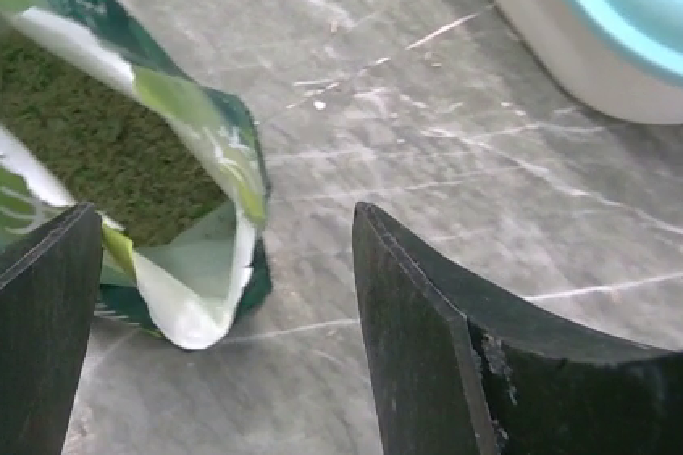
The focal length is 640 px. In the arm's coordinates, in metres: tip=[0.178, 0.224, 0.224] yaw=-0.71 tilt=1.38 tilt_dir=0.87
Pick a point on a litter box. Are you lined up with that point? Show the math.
Litter box: pixel (640, 29)
Where the gripper would land if lowered straight down: (252, 372)
Gap right in the image ≈ 0.202 m
Gap up in the image ≈ 0.154 m
Image right, in the arm's axes = (cos(yaw), sin(yaw)) = (cos(-0.71), sin(-0.71)) = (0.758, -0.652)
Image up, in the arm's axes = (-sin(yaw), cos(yaw)) = (0.652, 0.758)
Move = gap right * image right + gap up * image up = 0.202 * (0.758, -0.652) + 0.154 * (0.652, 0.758) = (0.254, -0.015) m
New position = tip + move = (0.178, 0.224) + (0.254, -0.015) = (0.432, 0.209) m
Length of the move = sqrt(0.254^2 + (-0.015)^2) = 0.254 m
Lined up (within 0.02 m)? 0.254 >= 0.02, so no
